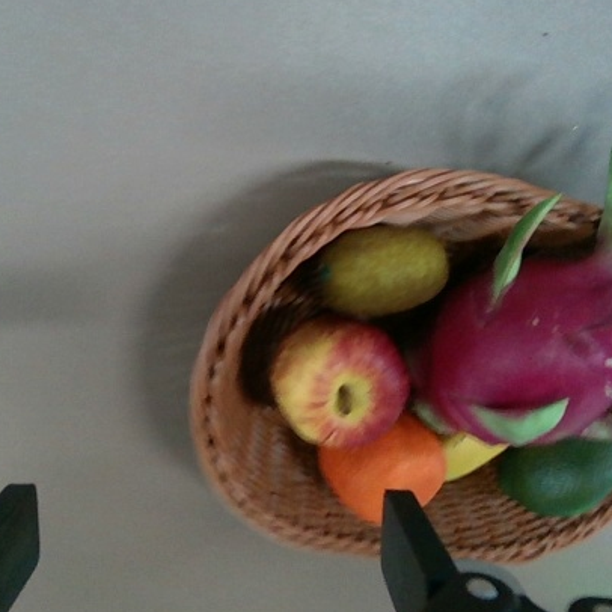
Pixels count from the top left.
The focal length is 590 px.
Left/right offset of the yellowish fruit @ <382, 269> with respect to the end effector?
Options: right by 7.6 cm | left by 7.6 cm
right by 7.6 cm
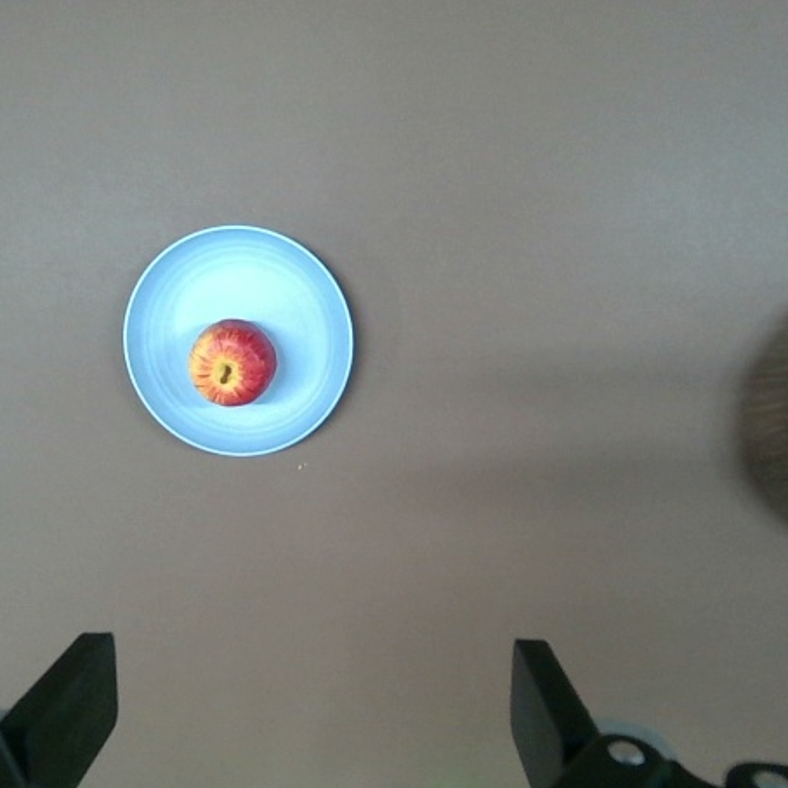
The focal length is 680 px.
Left/right offset of the apple @ <231, 363> with respect to the end effector?
Options: left by 9.3 cm | right by 9.3 cm
left by 9.3 cm
